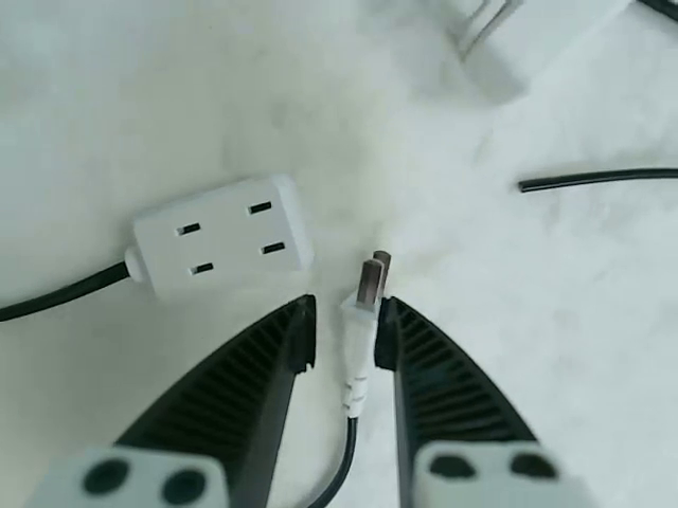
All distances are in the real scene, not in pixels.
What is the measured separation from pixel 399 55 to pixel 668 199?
0.323 feet

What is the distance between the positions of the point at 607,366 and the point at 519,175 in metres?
0.07

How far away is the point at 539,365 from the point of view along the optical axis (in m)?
0.16

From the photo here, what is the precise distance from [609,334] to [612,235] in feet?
0.11

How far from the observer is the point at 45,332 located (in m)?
0.17

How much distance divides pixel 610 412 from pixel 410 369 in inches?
3.96

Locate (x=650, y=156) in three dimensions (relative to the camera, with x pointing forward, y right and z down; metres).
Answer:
(0.154, 0.102, -0.030)

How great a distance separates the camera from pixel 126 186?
16.0 centimetres

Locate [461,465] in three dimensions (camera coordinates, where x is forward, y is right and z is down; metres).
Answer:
(0.076, 0.020, 0.034)

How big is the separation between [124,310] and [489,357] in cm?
12.4

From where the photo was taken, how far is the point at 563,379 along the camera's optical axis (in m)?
0.16

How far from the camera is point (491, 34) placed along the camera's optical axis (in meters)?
0.13

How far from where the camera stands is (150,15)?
0.16 metres

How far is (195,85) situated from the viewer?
0.16 metres

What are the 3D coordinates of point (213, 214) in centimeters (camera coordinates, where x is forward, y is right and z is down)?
(15.3, -3.8, -1.1)

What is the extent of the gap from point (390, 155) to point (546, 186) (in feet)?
0.17

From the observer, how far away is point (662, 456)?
0.534 ft

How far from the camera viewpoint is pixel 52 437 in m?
0.17
